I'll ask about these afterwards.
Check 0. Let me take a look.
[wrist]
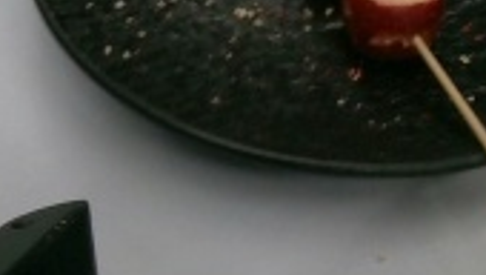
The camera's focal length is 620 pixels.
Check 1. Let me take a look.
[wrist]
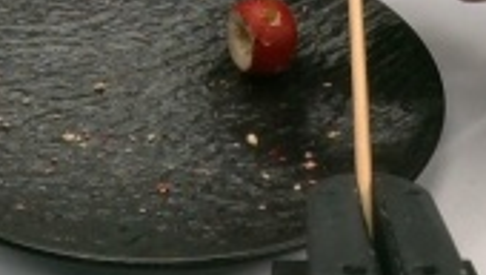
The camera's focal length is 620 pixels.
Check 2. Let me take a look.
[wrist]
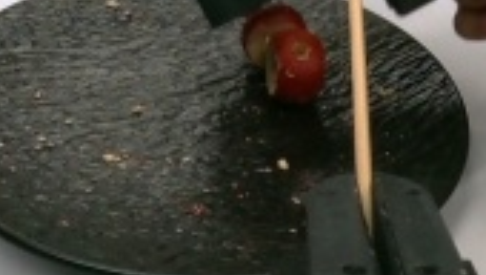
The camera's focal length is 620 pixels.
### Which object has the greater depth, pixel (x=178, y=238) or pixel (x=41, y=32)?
pixel (x=41, y=32)

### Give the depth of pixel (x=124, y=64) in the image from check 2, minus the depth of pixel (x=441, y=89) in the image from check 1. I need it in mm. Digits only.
42

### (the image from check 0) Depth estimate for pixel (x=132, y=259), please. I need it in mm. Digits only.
165

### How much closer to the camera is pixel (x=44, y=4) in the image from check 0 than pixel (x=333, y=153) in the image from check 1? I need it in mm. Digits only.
37

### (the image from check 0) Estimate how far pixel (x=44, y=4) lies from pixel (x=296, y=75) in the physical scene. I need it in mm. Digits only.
74

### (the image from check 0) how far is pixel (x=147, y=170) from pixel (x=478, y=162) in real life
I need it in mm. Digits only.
92

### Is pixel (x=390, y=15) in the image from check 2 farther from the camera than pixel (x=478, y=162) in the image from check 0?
yes

